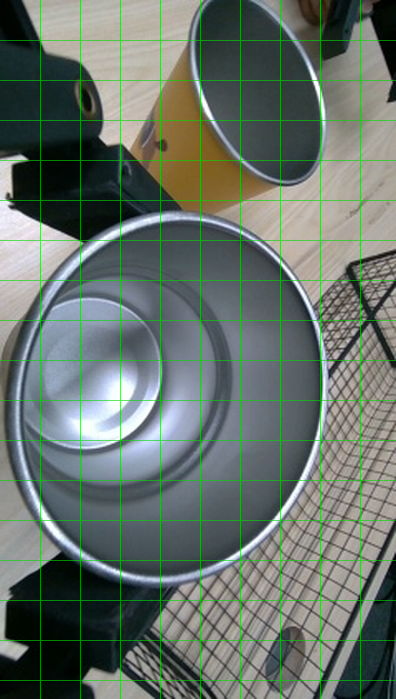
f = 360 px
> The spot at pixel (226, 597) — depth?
27.7 cm
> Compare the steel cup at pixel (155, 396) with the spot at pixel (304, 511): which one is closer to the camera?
The steel cup at pixel (155, 396)
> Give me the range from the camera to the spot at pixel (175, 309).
11.4 cm
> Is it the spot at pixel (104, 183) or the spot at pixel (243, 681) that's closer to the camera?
The spot at pixel (104, 183)
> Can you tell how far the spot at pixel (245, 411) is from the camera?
10.1 cm
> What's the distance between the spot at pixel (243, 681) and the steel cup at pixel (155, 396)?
29.5 cm
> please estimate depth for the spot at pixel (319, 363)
8.7 cm
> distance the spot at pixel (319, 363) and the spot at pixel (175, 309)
4.8 cm
